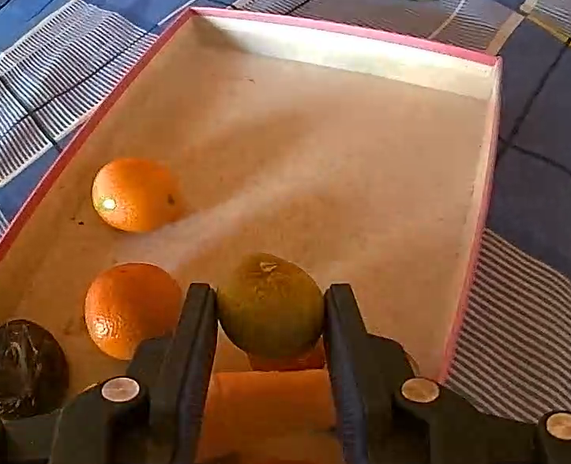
the surface at column 311, row 290 depth estimate = 119 millimeters
the surface at column 336, row 380 depth (from camera) = 100 millimeters
the surface at column 148, row 91 depth from viewpoint = 256 millimeters
farther-by the surface at column 538, row 47 vs the surface at column 555, row 341 = 80 millimeters
depth at the surface at column 493, row 254 = 195 millimeters
the surface at column 461, row 209 depth from viewpoint = 206 millimeters
direct distance the surface at column 148, row 91–the surface at column 336, row 380 = 210 millimeters
the surface at column 461, row 209–the surface at column 311, row 290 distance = 115 millimeters
